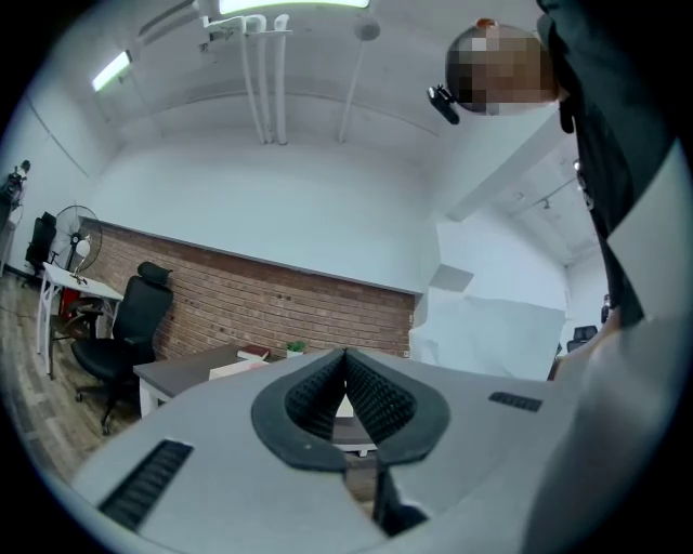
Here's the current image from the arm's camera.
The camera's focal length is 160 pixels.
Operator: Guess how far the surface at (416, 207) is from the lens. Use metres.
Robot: 1.58
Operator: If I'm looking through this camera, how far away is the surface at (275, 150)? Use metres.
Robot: 1.46
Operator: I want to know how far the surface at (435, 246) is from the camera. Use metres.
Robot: 1.25
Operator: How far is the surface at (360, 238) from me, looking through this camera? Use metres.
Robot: 1.34
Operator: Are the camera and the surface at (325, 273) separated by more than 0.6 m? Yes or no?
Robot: Yes
